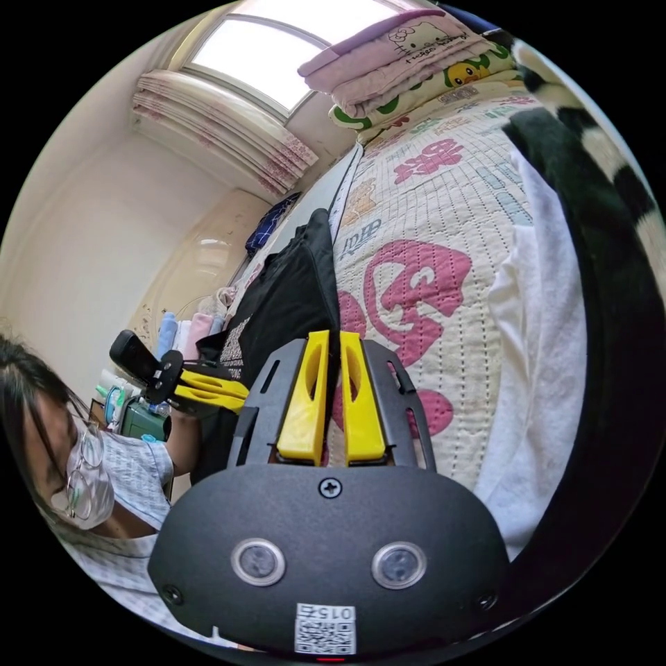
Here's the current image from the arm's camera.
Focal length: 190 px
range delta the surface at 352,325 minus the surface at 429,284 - 5.5 cm
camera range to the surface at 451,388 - 10.6 cm
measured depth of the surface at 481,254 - 11.9 cm
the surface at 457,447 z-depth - 8.8 cm
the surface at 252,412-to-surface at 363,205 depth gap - 25.5 cm
